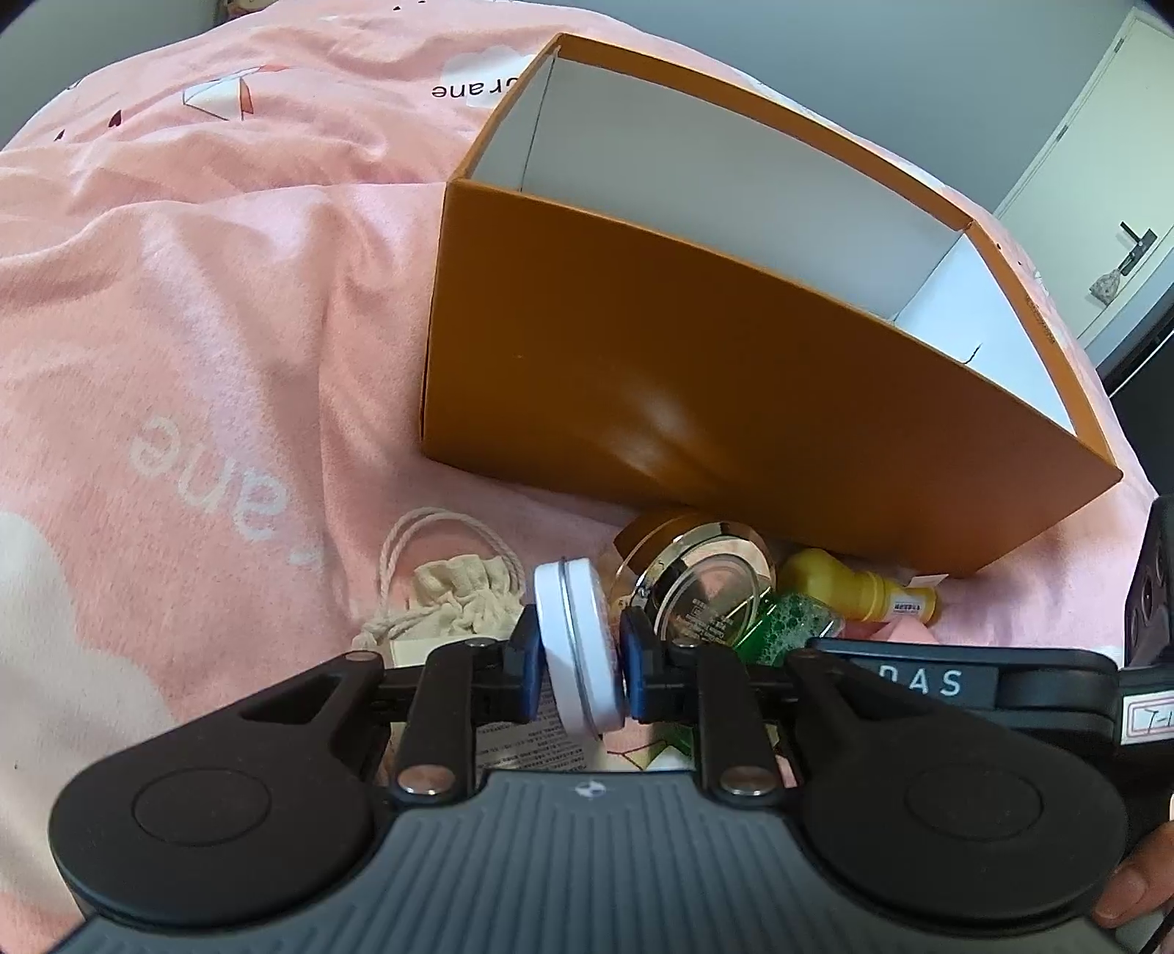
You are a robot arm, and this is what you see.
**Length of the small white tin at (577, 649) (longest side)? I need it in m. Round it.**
I'd say 0.04 meters.

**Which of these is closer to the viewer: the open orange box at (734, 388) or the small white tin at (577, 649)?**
The small white tin, it seems.

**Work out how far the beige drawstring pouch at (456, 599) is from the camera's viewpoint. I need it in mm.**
The beige drawstring pouch at (456, 599) sits about 173 millimeters away.

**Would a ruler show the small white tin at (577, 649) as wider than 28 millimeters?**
nope

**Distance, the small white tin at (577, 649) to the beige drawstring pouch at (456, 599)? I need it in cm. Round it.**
Roughly 7 centimeters in a straight line.

